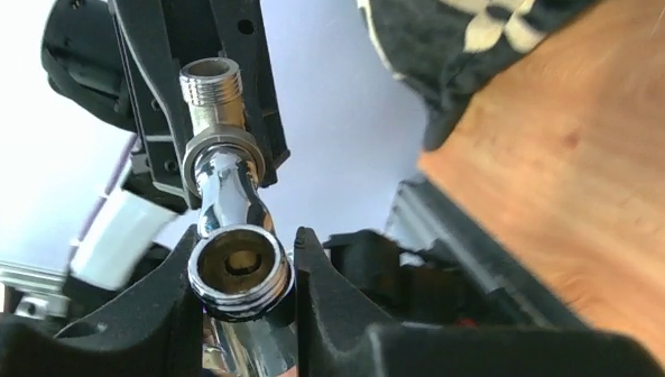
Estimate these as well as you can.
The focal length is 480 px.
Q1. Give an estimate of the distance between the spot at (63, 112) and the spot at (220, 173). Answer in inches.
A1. Approximately 27.6 in.

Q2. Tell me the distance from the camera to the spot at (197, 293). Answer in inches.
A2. The spot at (197, 293) sits about 3.9 in away.

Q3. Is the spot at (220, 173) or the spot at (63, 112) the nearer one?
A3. The spot at (220, 173) is closer to the camera.

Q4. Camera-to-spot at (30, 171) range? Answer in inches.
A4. I'd say 28.8 in.

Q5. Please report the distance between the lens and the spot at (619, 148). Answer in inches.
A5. The camera is 14.4 in from the spot at (619, 148).

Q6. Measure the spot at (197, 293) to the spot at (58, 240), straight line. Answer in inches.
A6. It's about 31.9 in.

